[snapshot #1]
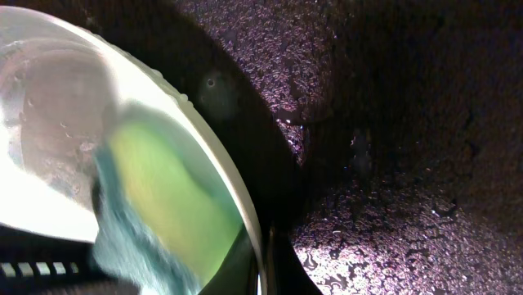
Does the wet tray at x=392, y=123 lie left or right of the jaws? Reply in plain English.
Going by the photo, right.
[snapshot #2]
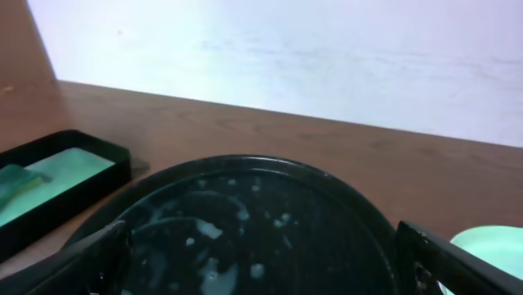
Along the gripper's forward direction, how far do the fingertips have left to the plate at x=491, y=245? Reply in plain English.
5.6 inches more.
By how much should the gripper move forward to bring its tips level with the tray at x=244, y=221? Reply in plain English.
Roughly 7.4 inches ahead of the tips.
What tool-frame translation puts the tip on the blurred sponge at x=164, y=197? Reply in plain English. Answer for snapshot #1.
Go 1.6 inches to the left, 0.2 inches up and 0.9 inches forward.
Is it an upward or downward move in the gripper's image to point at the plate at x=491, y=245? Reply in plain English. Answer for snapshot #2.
Go down.
